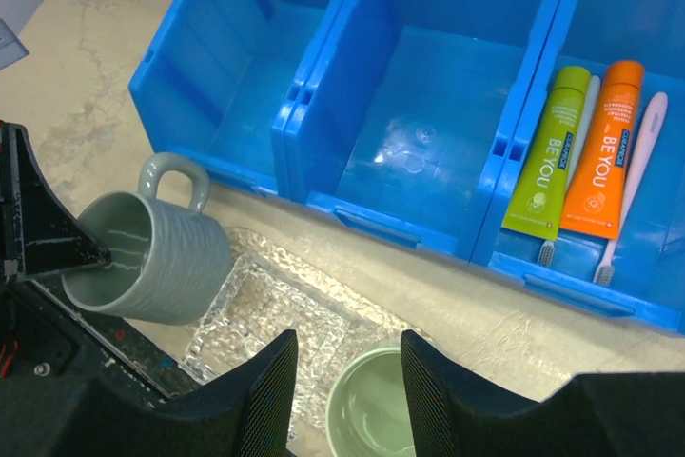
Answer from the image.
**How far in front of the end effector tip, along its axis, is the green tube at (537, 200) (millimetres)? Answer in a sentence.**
Depth-wise, along the approach, the green tube at (537, 200) lies in front of the fingers by 186mm.

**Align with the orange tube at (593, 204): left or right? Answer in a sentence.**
Relative to the gripper, the orange tube at (593, 204) is on the right.

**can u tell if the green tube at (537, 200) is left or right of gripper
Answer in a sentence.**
Measured against the claw, the green tube at (537, 200) lies right.

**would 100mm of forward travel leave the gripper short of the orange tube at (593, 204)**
Yes.

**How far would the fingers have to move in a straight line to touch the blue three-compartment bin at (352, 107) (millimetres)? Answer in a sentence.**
The distance from the fingertips to the blue three-compartment bin is 272mm.

